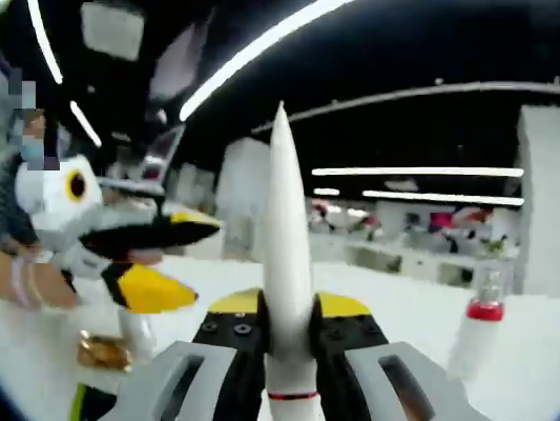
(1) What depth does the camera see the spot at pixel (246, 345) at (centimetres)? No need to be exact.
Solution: 7 centimetres
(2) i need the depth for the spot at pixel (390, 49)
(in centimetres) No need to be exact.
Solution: 171 centimetres
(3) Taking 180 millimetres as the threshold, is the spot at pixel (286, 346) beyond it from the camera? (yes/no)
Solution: No
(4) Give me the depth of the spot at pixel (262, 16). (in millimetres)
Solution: 1684 millimetres
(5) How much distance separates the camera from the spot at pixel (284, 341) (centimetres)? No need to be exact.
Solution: 9 centimetres
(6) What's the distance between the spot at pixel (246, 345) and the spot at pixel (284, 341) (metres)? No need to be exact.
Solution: 0.03 metres
